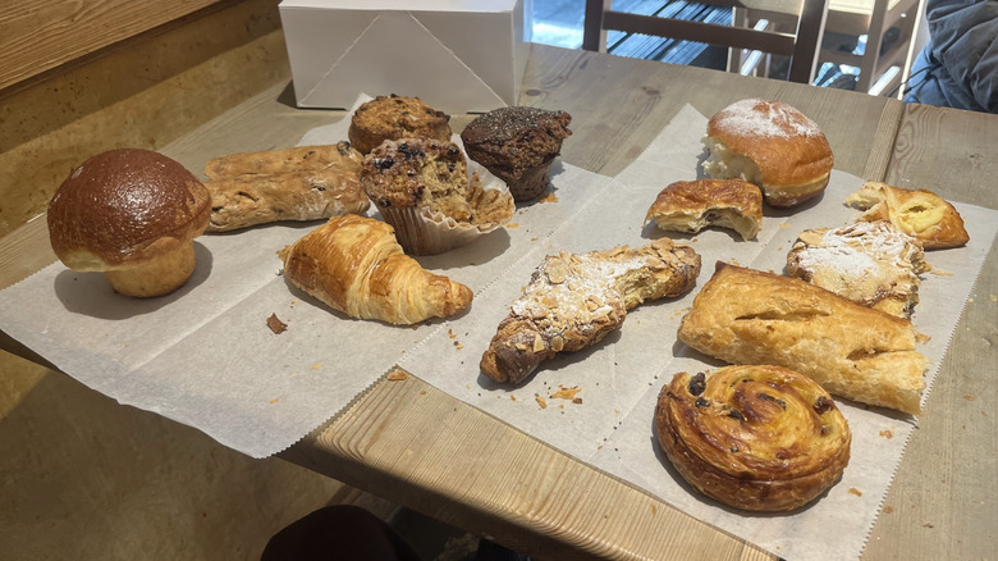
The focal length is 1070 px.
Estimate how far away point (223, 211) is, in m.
0.743
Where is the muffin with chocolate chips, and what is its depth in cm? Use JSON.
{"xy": [431, 195], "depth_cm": 72.3}
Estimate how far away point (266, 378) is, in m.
0.636
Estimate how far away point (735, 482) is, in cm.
54.6
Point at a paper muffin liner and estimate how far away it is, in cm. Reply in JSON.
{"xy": [448, 228], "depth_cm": 71.3}
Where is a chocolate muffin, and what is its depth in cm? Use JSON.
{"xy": [518, 146], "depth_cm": 75.5}
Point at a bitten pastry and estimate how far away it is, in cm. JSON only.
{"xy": [807, 337], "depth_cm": 61.5}
